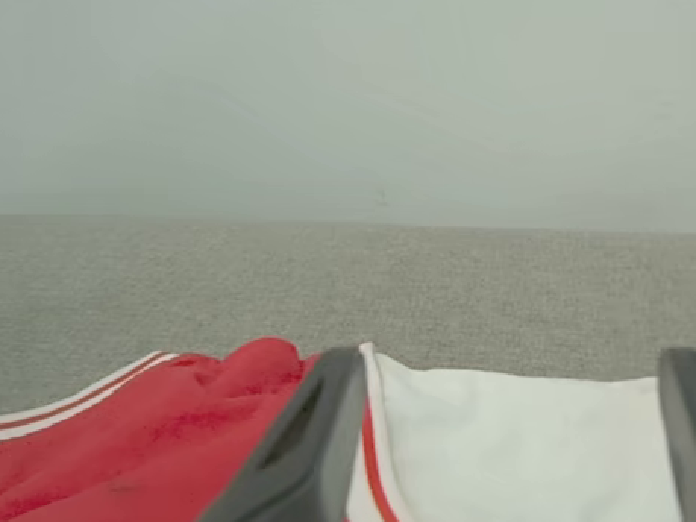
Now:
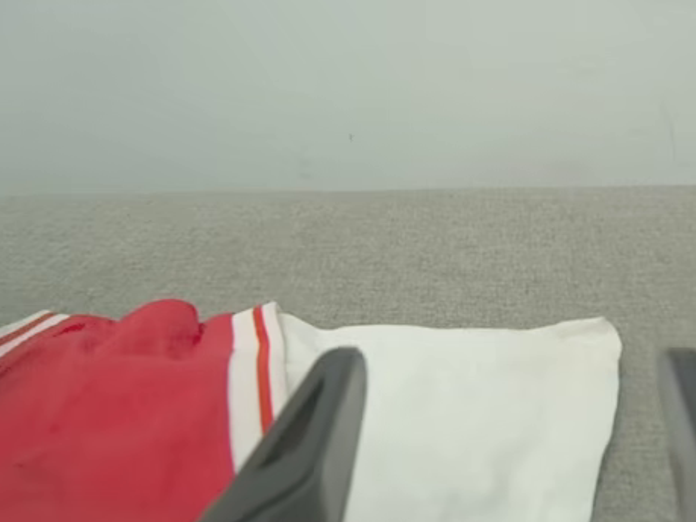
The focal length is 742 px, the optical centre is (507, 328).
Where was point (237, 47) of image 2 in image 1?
[327, 81]
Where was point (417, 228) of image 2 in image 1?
[501, 271]
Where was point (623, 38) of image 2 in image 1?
out of view
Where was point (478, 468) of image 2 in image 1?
[569, 519]
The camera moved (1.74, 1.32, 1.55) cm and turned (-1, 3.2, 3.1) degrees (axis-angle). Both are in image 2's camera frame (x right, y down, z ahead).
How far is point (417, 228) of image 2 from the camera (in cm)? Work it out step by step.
Same point in image 1: (501, 271)
Lens distortion: small
Corrected for the turn = (501, 271) rotated by (1, -3.2, -3.1) degrees = (456, 259)
Parallax in x = 456 - 417 = 39 px
Pixels from centre = 456 - 507 = -51 px
Depth = (focal length × move right - pixels from centre × move ahead) / parallax = (742 × 1.74 - (-51) × 1.55) / 39 = (1291.08 - (-79.05)) / 39 = 1370.13 / 39 = 35.1 cm
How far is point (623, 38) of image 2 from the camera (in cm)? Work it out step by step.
Same point in image 1: out of view, so can't triangulate
Estimated depth ≈ 50.6 cm
